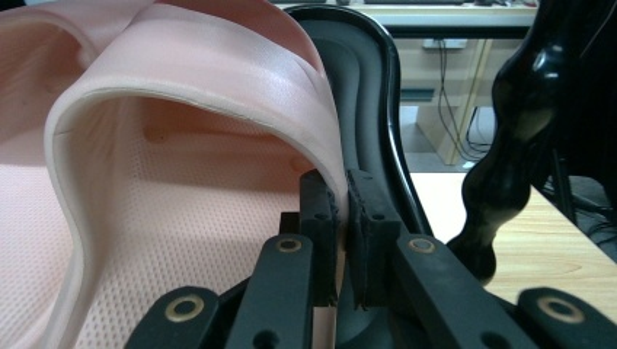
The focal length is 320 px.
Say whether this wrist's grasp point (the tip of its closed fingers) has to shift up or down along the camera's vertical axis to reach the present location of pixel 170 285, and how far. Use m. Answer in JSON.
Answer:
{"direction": "down", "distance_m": 0.037}

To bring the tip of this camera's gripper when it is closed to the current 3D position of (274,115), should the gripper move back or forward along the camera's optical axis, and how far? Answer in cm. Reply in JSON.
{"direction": "back", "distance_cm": 2.9}

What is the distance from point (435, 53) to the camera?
1.24 metres

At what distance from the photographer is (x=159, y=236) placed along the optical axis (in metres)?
0.14

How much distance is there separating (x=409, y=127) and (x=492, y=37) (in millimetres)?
677

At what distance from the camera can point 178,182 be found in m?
0.16

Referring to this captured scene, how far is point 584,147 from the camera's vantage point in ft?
3.37

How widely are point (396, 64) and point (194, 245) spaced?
19.0 cm

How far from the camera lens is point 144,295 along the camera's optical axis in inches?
4.64

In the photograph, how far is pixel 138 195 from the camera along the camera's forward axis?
0.15 meters

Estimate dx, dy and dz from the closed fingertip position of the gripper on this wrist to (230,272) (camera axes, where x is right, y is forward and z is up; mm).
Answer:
(-40, 16, -34)

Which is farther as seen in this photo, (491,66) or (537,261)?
(491,66)

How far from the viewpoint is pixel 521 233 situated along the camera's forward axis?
1.199 ft

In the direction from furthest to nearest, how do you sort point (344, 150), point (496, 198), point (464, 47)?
1. point (464, 47)
2. point (344, 150)
3. point (496, 198)

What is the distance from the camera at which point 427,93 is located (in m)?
1.33

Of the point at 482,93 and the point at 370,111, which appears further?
the point at 482,93

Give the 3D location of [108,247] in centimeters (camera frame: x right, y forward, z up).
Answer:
(-8.1, 12.7, -3.0)

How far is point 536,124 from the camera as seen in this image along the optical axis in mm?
73

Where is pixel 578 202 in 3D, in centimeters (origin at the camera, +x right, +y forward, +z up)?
(90.2, 104.7, -9.6)

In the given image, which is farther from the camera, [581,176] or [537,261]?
[581,176]

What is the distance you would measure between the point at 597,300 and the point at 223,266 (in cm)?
34.8

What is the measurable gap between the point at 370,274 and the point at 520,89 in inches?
2.16

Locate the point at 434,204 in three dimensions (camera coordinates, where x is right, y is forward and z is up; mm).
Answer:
(167, 417, -40)

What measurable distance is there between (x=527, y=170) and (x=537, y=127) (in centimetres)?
1.2

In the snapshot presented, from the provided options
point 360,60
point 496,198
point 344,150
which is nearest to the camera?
point 496,198

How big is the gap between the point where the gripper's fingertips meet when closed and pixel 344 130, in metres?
0.11
